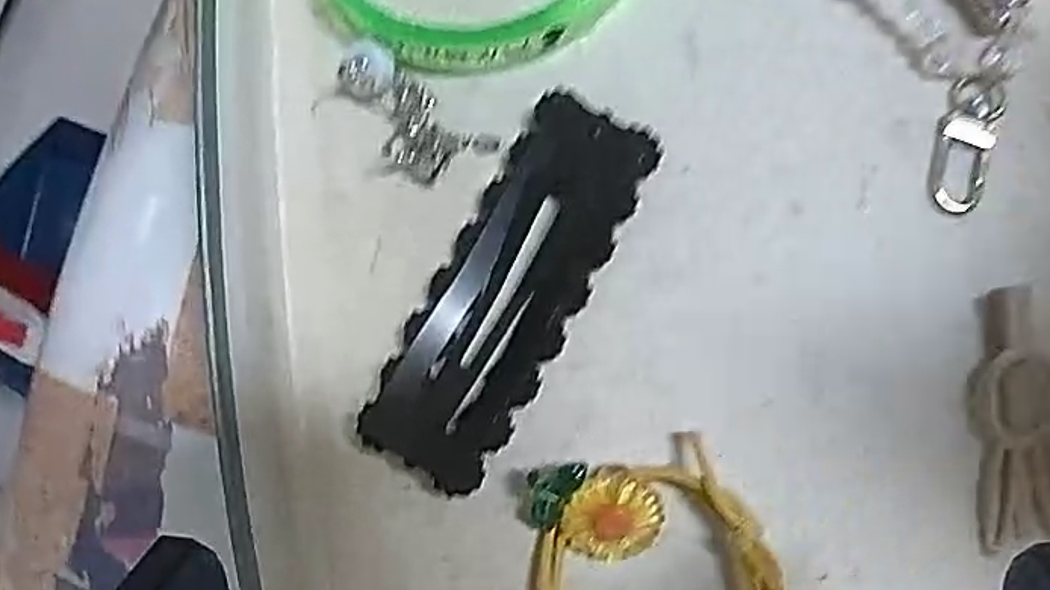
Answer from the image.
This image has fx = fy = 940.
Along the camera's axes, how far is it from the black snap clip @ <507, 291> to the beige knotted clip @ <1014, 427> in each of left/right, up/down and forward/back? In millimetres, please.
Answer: 104 to the right / 28 down / 3 back
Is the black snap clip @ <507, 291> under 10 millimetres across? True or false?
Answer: False.
